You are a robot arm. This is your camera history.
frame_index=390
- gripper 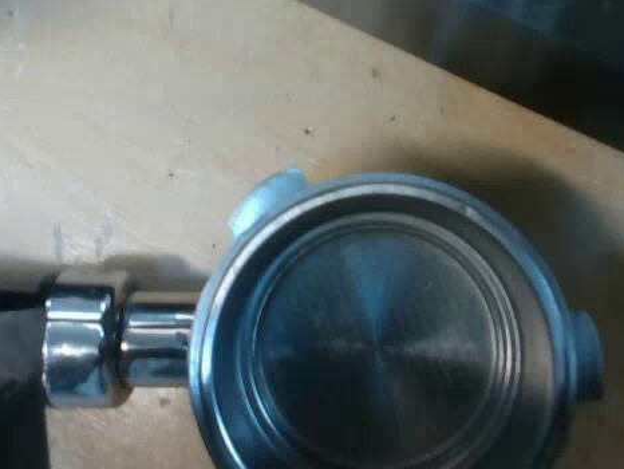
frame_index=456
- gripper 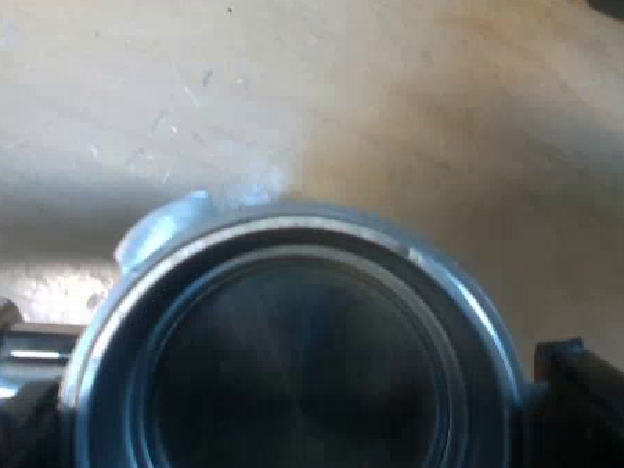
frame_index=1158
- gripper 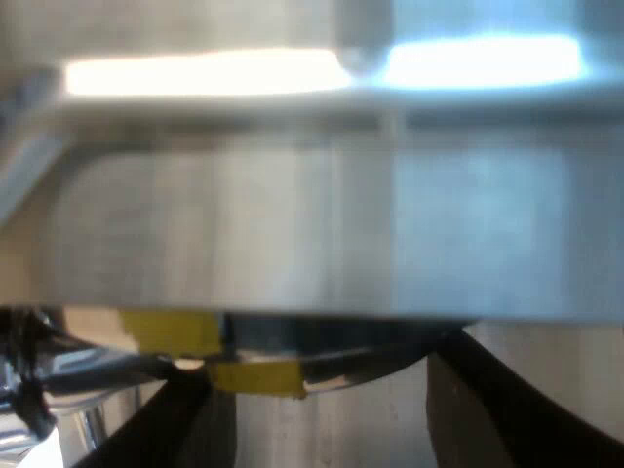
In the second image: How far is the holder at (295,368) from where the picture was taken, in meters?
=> 0.121 m
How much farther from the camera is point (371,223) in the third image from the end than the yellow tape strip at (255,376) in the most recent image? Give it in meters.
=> 0.068 m
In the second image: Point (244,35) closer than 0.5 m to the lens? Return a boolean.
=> True
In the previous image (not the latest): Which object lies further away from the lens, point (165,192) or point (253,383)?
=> Point (165,192)
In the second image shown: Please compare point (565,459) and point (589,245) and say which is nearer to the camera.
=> Point (565,459)
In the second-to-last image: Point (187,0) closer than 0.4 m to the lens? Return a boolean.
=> True
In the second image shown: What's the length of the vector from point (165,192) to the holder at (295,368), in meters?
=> 0.102 m
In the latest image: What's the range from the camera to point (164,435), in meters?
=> 0.065 m
